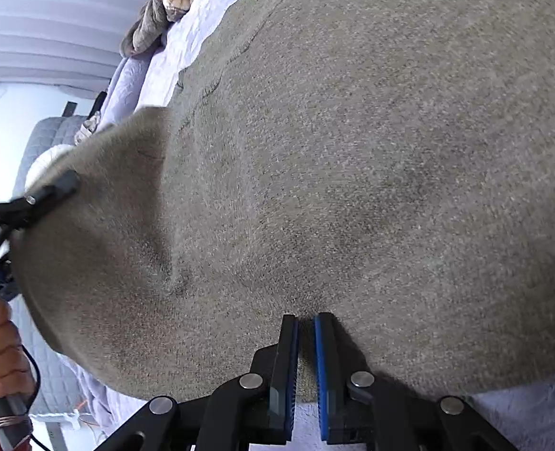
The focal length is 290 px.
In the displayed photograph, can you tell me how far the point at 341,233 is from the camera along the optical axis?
9.4 cm

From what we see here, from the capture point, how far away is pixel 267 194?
0.403 feet

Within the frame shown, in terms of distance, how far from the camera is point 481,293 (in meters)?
0.06

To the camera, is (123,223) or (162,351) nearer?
(162,351)

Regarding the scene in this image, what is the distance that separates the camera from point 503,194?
0.185 feet

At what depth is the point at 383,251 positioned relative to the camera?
0.08m

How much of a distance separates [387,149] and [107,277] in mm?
173

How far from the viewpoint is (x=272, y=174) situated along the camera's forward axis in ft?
0.40

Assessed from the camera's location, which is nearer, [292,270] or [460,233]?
[460,233]

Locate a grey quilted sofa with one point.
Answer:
(46, 139)

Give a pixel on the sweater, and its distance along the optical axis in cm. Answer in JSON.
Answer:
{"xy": [408, 162], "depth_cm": 7.8}

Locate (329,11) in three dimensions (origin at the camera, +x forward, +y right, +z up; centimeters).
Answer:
(10.9, 2.1, 10.1)

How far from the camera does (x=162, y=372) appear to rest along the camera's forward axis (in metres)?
0.14

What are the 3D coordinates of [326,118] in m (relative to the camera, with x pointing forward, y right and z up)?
(0.105, 0.017, 0.041)

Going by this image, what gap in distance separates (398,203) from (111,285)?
0.17 m

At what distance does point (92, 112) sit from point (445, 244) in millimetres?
1735

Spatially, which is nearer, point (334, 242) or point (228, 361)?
point (334, 242)

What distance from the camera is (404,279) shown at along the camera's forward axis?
77 millimetres

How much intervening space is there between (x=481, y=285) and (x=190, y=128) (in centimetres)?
19.0
